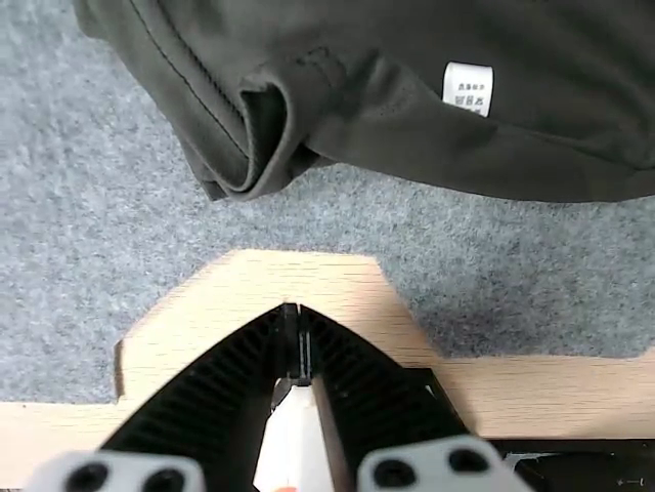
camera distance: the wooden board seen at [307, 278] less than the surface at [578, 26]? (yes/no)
no
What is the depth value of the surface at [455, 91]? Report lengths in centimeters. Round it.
It's about 16 centimeters away.
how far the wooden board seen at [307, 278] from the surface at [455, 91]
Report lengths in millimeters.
Roughly 91 millimeters in a straight line.
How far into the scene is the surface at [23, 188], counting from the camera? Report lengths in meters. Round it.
About 0.18 meters.
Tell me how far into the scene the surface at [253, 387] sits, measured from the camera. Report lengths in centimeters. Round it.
That's 10 centimeters.
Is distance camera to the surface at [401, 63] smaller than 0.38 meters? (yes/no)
yes
